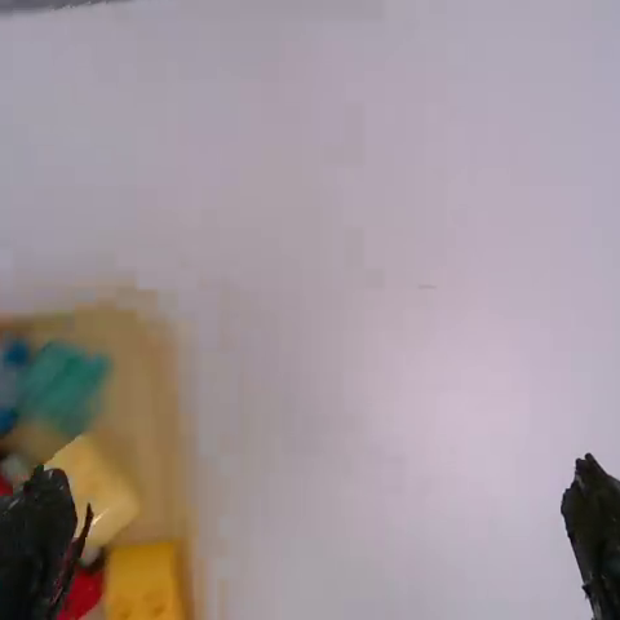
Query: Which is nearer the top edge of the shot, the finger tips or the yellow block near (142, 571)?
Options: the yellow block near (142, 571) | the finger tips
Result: the finger tips
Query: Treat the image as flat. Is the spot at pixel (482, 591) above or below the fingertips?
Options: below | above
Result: below
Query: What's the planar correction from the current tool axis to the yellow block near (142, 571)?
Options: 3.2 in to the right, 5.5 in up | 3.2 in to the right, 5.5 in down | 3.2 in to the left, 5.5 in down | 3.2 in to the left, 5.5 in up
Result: 3.2 in to the left, 5.5 in down
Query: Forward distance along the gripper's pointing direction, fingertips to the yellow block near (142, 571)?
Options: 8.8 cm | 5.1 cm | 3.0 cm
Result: 8.8 cm
